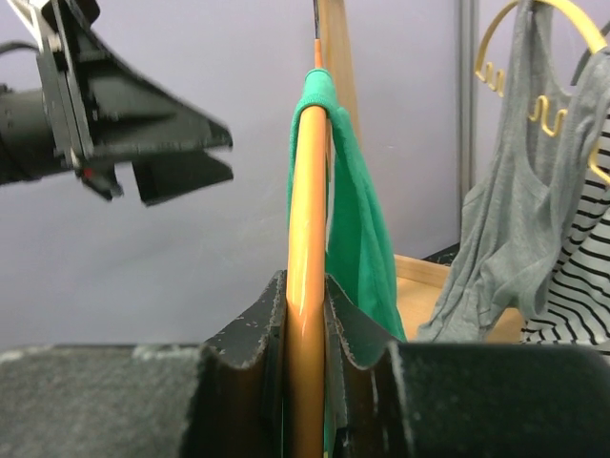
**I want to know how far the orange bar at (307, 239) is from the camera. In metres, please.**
It's roughly 0.117 m from the lens.

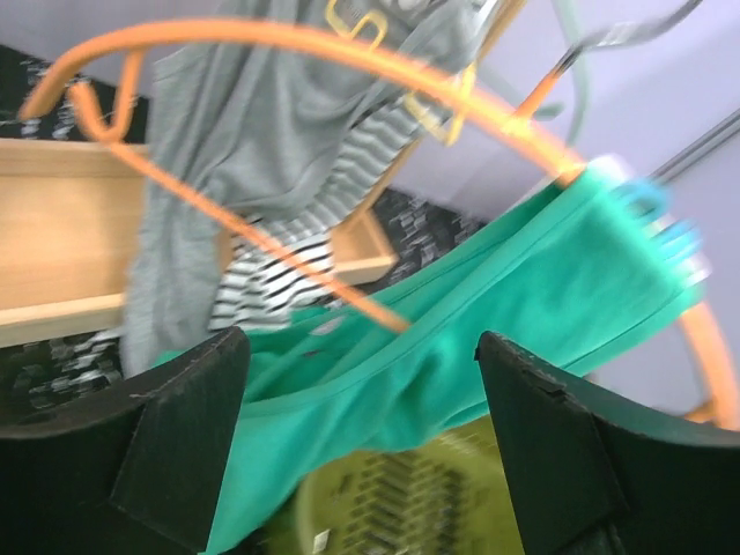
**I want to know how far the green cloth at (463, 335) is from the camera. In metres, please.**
It's roughly 0.214 m from the lens.

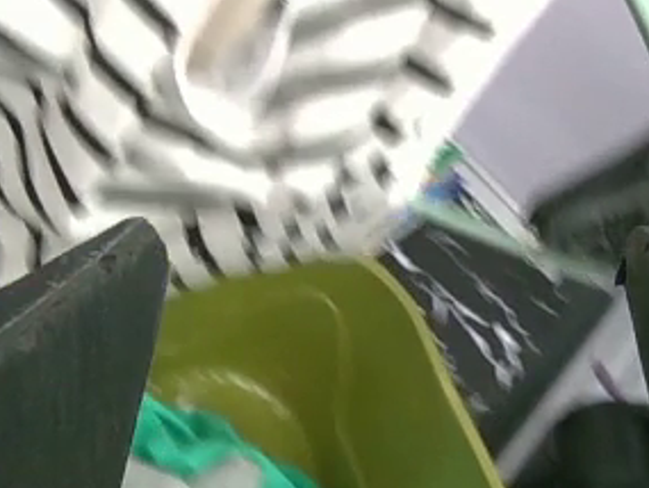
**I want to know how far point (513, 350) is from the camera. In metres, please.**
It's roughly 0.750 m from the lens.

